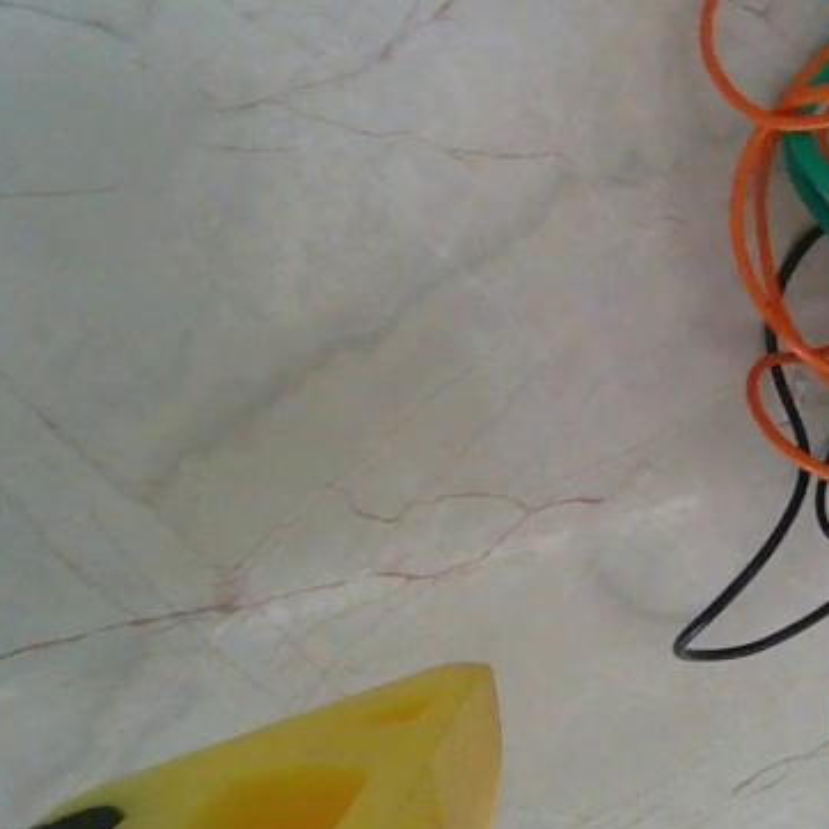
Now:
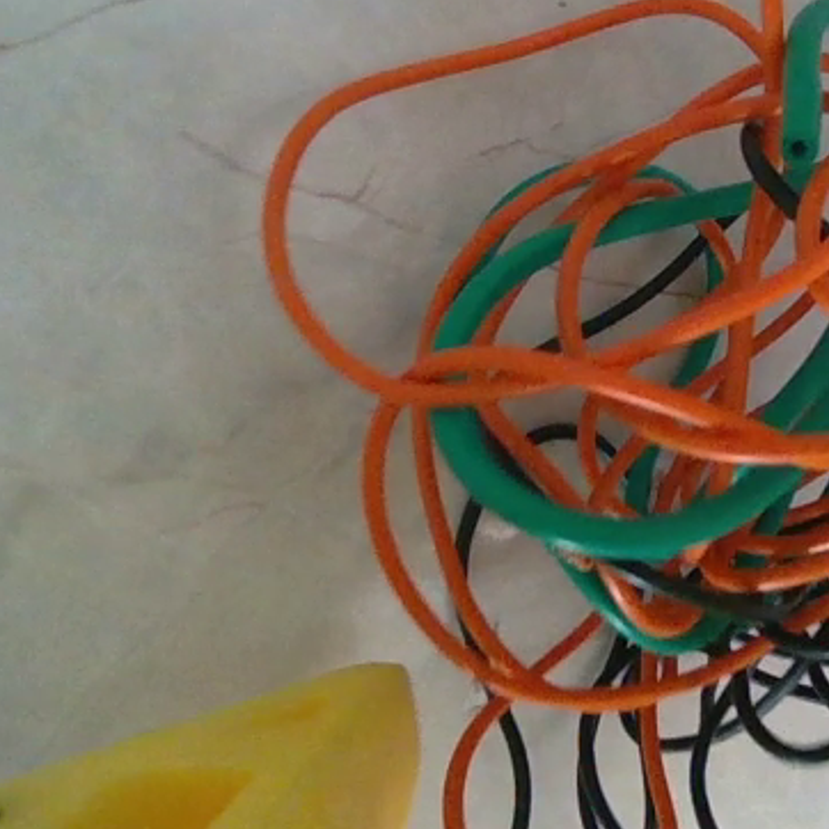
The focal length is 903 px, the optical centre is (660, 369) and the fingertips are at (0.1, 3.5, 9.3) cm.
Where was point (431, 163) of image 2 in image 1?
[806, 0]
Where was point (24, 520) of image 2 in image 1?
[558, 194]
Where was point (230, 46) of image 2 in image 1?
out of view
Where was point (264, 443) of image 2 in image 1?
[691, 176]
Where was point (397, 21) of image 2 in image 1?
out of view
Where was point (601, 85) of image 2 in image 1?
out of view
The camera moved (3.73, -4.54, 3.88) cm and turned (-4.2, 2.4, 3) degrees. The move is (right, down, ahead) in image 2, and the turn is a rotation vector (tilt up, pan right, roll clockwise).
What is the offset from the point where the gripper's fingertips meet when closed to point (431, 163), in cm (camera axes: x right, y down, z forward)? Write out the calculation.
In image 1: (806, 0)
Lens distortion: small
Corrected for the turn = (806, 0) rotated by (4.2, -2.4, -3) degrees = (750, -84)
Disparity in x = 750 - 431 = 319 px
Pixels from centre = 750 - 660 = 90 px
Depth = (focal length × move right - pixels from centre × move ahead) / disparity = (903 × 3.73 - 90 × 3.88) / 319 = (3368.19 - 349.2) / 319 = 3018.99 / 319 = 9.5 cm
Right of the camera = (x - centre x) × depth / focal length = (431 - 660) × 9.5 / 903 = -2.4 cm
Down from the camera = (y - centre y) × depth / focal length = (163 - 369) × 9.5 / 903 = -2.2 cm
Offset = (right, down, depth) - fingertips = (-2.4, -2.2, 9.5) - (0.1, 3.5, 9.3) = (-2.5, -5.7, 0.2) cm
Between the fingers? no
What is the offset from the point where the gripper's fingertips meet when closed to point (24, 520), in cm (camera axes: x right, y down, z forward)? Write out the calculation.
In image 1: (558, 194)
Lens distortion: small
Corrected for the turn = (558, 194) rotated by (4.2, -2.4, -3) degrees = (506, 130)
Disparity in x = 506 - 24 = 482 px
Pixels from centre = 506 - 660 = -154 px
Depth = (focal length × move right - pixels from centre × move ahead) / disparity = (903 × 3.73 - (-154) × 3.88) / 482 = (3368.19 - (-597.52)) / 482 = 3965.71 / 482 = 8.2 cm
Right of the camera = (x - centre x) × depth / focal length = (24 - 660) × 8.2 / 903 = -5.8 cm
Down from the camera = (y - centre y) × depth / focal length = (520 - 369) × 8.2 / 903 = 1.4 cm
Offset = (right, down, depth) - fingertips = (-5.8, 1.4, 8.2) - (0.1, 3.5, 9.3) = (-5.9, -2.1, -1.1) cm
Between the fingers? no
